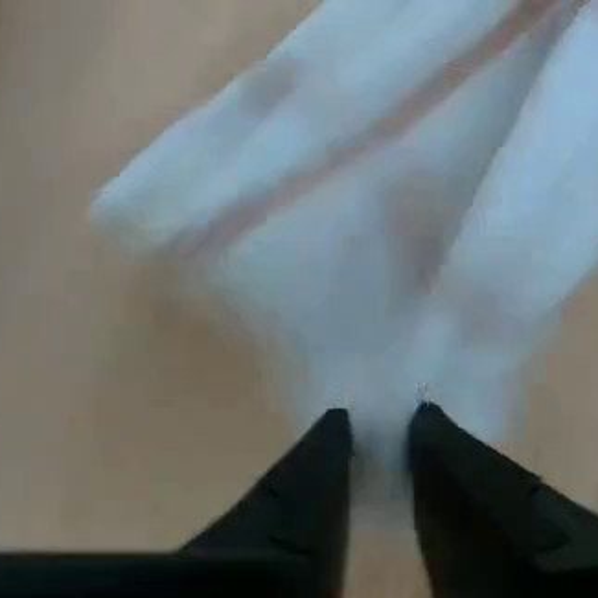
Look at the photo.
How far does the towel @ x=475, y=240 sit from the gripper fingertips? It measures 6.5cm.
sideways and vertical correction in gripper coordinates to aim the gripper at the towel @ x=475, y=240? It's 2.6cm to the right and 2.7cm up in the gripper's frame.
